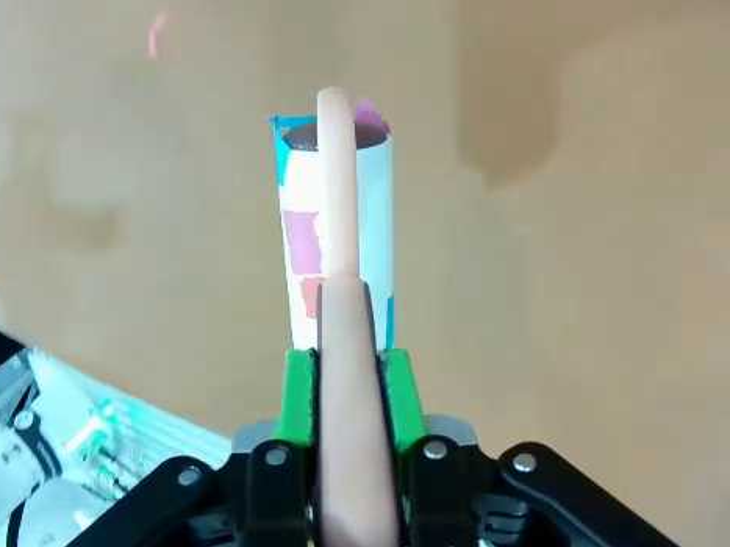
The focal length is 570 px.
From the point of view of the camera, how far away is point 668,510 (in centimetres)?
38.4

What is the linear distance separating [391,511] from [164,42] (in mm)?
396

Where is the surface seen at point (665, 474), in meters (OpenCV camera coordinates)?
(0.228, 0.153, 0.372)

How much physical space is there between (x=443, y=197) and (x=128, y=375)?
1.487 feet

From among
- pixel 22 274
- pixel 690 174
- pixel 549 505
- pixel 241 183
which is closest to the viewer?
pixel 549 505

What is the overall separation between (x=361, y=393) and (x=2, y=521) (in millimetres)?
846

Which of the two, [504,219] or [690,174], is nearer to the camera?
[690,174]

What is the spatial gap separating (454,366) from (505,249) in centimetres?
10.4

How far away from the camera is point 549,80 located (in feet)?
0.957

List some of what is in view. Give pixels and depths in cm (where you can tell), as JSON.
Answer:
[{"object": "roller", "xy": [327, 225]}, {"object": "table", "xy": [607, 186], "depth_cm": 30.4}, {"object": "scrap", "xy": [155, 33], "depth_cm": 39.4}]

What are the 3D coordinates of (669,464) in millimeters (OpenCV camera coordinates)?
(228, 144, 366)

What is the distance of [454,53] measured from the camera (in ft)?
1.012

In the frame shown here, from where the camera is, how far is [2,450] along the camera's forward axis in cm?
72.6

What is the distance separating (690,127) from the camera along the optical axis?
26.7 centimetres

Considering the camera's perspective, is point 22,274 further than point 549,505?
Yes

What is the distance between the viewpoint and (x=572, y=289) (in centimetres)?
34.1

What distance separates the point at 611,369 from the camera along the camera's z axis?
0.354 meters

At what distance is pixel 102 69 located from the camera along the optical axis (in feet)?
1.424
